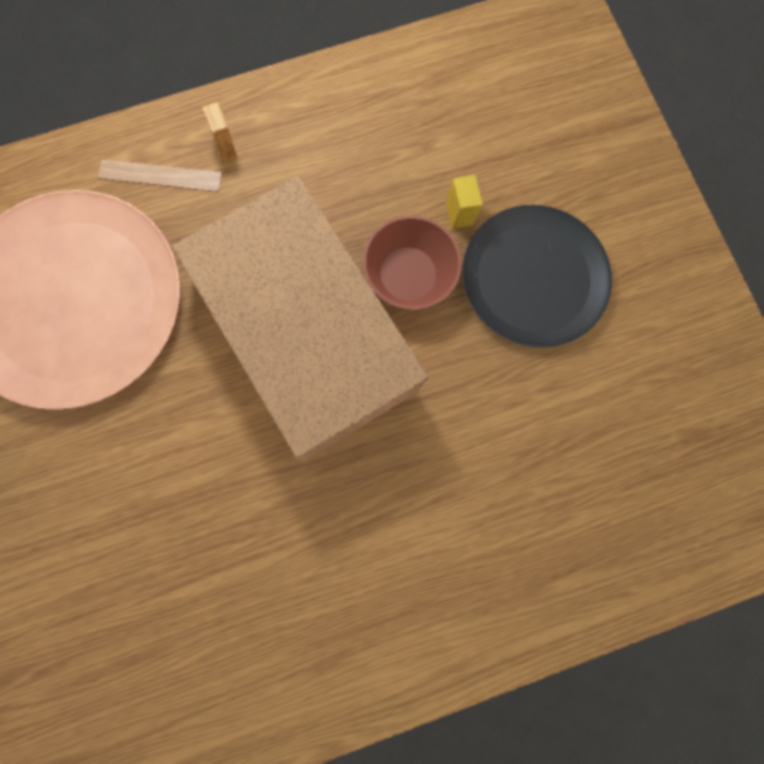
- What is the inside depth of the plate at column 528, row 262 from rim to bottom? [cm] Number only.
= 1.2
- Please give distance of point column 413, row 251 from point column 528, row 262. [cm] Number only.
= 13.9
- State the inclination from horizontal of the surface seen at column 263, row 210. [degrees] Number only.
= 0
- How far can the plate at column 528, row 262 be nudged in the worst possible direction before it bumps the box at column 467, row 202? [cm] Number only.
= 0.9
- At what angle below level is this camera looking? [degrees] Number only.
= 80
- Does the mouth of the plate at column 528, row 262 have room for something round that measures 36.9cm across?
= No
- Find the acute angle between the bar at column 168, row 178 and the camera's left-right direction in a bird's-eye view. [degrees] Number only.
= 6
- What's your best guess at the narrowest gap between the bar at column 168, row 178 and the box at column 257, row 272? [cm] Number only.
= 8.0
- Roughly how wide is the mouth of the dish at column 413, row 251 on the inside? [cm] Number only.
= 10.5
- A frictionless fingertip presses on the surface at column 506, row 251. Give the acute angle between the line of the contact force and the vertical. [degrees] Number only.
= 0
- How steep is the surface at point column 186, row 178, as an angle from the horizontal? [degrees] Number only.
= 1
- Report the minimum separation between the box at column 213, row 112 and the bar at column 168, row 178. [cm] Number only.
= 1.4
